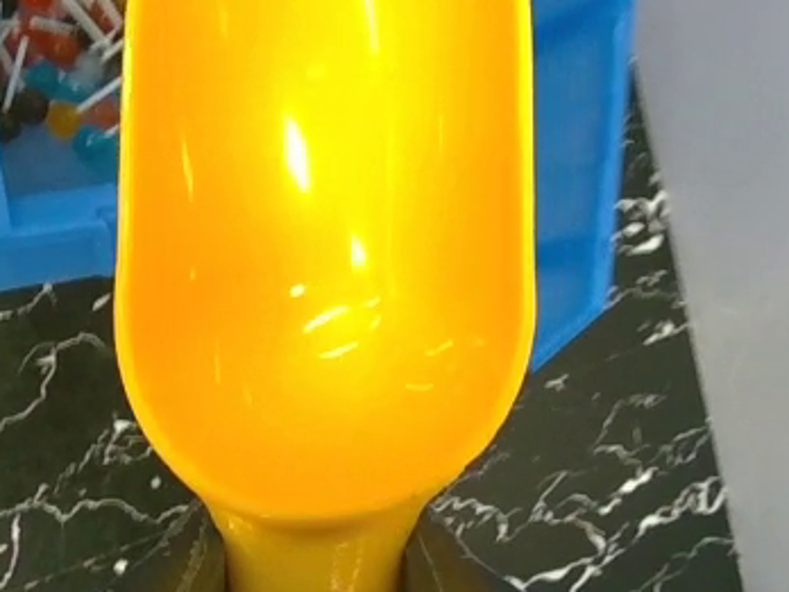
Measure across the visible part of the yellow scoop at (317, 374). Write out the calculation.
True size ≈ 5.1 cm
Endpoints: (123, 374), (520, 374)
Size in pixels = 520 − 123 = 397 px
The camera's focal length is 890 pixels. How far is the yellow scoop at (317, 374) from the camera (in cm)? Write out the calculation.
Depth = focal length × true size / size in pixels = 890 × 5.1 / 397 = 11.4 cm
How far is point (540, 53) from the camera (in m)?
0.535
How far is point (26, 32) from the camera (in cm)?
40.6
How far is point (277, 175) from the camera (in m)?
0.117
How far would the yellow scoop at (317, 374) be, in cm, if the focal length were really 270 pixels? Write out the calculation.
Depth = focal length × true size / size in pixels = 270 × 5.1 / 397 = 3.5 cm
